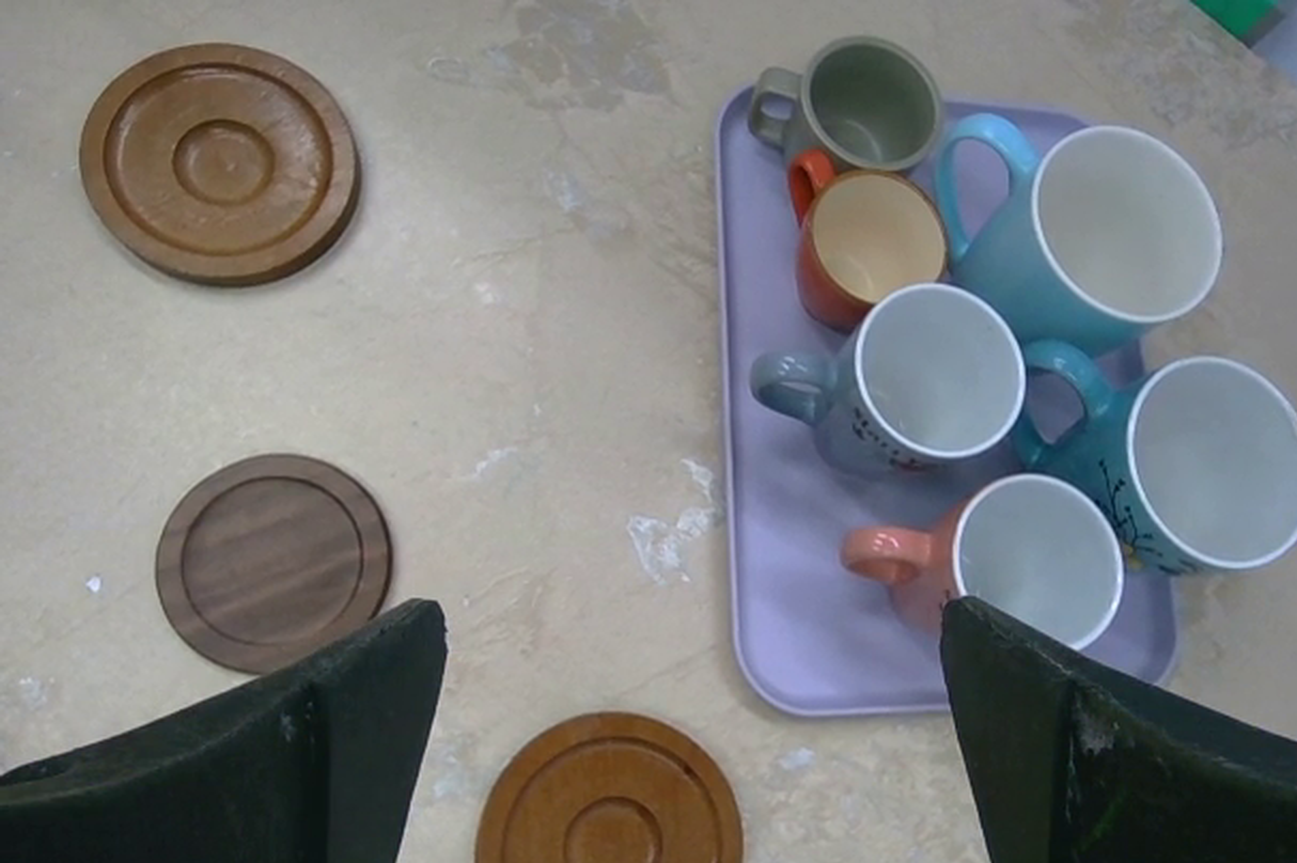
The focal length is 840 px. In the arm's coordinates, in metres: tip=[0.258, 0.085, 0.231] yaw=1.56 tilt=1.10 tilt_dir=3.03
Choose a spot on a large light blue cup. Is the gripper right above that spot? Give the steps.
Large light blue cup: pixel (1099, 250)
Spot straight below the gripper: (603, 660)
Offset right in the picture ≈ 0.208 m
Offset up in the picture ≈ 0.175 m
Picture right, in the arm's axes = (cos(yaw), sin(yaw)) = (cos(1.56), sin(1.56)) = (0.011, 1.000)
Picture up, in the arm's axes = (-sin(yaw), cos(yaw)) = (-1.000, 0.011)
Move = offset right * picture right + offset up * picture up = 0.208 * (0.011, 1.000) + 0.175 * (-1.000, 0.011) = (-0.173, 0.210) m
Target = tip + move = (0.258, 0.085) + (-0.173, 0.210) = (0.085, 0.295) m
Length of the move = sqrt((-0.173)^2 + 0.210^2) = 0.272 m
Lined up (within 0.02 m)? 0.272 >= 0.02, so no
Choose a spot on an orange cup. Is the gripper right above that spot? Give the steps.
Orange cup: pixel (870, 244)
Spot straight below the gripper: (603, 660)
Offset right in the picture ≈ 0.107 m
Offset up in the picture ≈ 0.174 m
Picture right, in the arm's axes = (cos(yaw), sin(yaw)) = (cos(1.56), sin(1.56)) = (0.011, 1.000)
Picture up, in the arm's axes = (-sin(yaw), cos(yaw)) = (-1.000, 0.011)
Move = offset right * picture right + offset up * picture up = 0.107 * (0.011, 1.000) + 0.174 * (-1.000, 0.011) = (-0.173, 0.109) m
Target = tip + move = (0.258, 0.085) + (-0.173, 0.109) = (0.085, 0.194) m
Length of the move = sqrt((-0.173)^2 + 0.109^2) = 0.204 m
Lined up (within 0.02 m)? 0.204 >= 0.02, so no
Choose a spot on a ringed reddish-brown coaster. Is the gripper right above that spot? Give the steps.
Ringed reddish-brown coaster: pixel (610, 827)
Spot straight below the gripper: (603, 660)
Offset right in the picture ≈ 0.004 m
Offset up in the picture ≈ -0.068 m
Picture right, in the arm's axes = (cos(yaw), sin(yaw)) = (cos(1.56), sin(1.56)) = (0.011, 1.000)
Picture up, in the arm's axes = (-sin(yaw), cos(yaw)) = (-1.000, 0.011)
Move = offset right * picture right + offset up * picture up = 0.004 * (0.011, 1.000) + (-0.068) * (-1.000, 0.011) = (0.068, 0.003) m
Target = tip + move = (0.258, 0.085) + (0.068, 0.003) = (0.326, 0.088) m
Length of the move = sqrt(0.068^2 + 0.003^2) = 0.068 m
Lined up (within 0.02 m)? 0.068 >= 0.02, so no
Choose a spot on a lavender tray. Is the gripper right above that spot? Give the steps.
Lavender tray: pixel (823, 650)
Spot straight below the gripper: (603, 660)
Offset right in the picture ≈ 0.098 m
Offset up in the picture ≈ 0.005 m
Picture right, in the arm's axes = (cos(yaw), sin(yaw)) = (cos(1.56), sin(1.56)) = (0.011, 1.000)
Picture up, in the arm's axes = (-sin(yaw), cos(yaw)) = (-1.000, 0.011)
Move = offset right * picture right + offset up * picture up = 0.098 * (0.011, 1.000) + 0.005 * (-1.000, 0.011) = (-0.004, 0.098) m
Target = tip + move = (0.258, 0.085) + (-0.004, 0.098) = (0.254, 0.183) m
Length of the move = sqrt((-0.004)^2 + 0.098^2) = 0.098 m
Lined up (within 0.02 m)? 0.098 >= 0.02, so no
